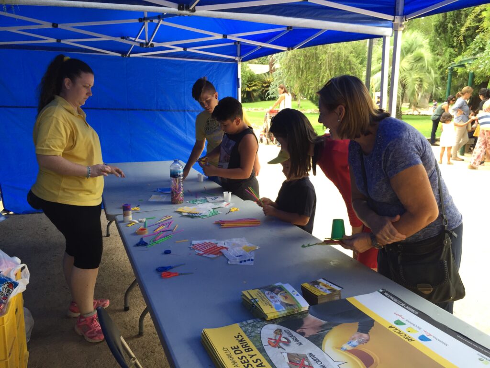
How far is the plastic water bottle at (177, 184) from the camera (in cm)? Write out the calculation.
Edge pixels: (176, 159), (177, 204)
Actual size across the line of sight ≈ 29.7 cm
Apparent size = √((177 - 176)² + (204 - 159)²) = 45 px
Focal length ≈ 360 px
Distance from the camera = focal length · actual size / apparent size = 360 · 29.7 / 45 = 237.6 cm
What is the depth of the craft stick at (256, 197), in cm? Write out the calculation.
Edge pixels: (248, 187), (263, 206)
Actual size across the line of sight ≈ 16.5 cm
Apparent size = √((263 - 248)² + (206 - 187)²) = 24 px
Distance from the camera = focal length · actual size / apparent size = 360 · 16.5 / 24 = 247.5 cm
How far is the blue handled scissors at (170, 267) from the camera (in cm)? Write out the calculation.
Edge pixels: (156, 268), (183, 264)
Actual size across the line of sight ≈ 10.9 cm
Apparent size = √((183 - 156)² + (268 - 264)²) = 27 px
Distance from the camera = focal length · actual size / apparent size = 360 · 10.9 / 27 = 145.3 cm
